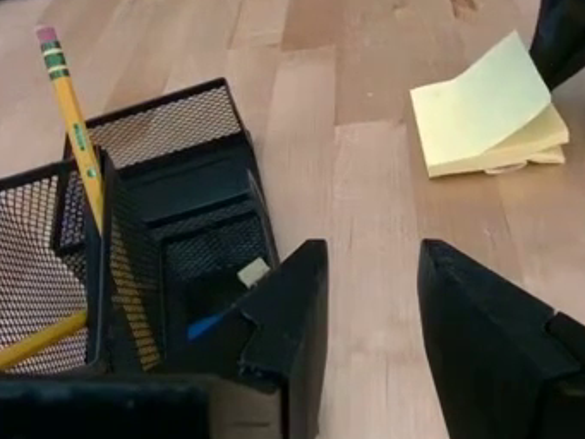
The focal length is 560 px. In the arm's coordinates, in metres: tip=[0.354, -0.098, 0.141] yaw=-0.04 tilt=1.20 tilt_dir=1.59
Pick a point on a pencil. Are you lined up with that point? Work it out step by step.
Pencil: at (72, 115)
Spot straight below the gripper: below the image
Offset right in the image ≈ -0.112 m
Offset up in the image ≈ 0.115 m
Image right, in the arm's axes = (cos(yaw), sin(yaw)) = (cos(-0.04), sin(-0.04)) = (0.999, -0.040)
Image up, in the arm's axes = (-sin(yaw), cos(yaw)) = (0.040, 0.999)
Move = offset right · image right + offset up · image up = -0.112 · (0.999, -0.040) + 0.115 · (0.040, 0.999) = (-0.107, 0.119) m
Target = tip + move = (0.354, -0.098) + (-0.107, 0.119) = (0.247, 0.021) m
Distance to move = √((-0.107)² + 0.119²) = 0.160 m
Lined up (within 0.02 m)? 0.160 ≥ 0.02, so no
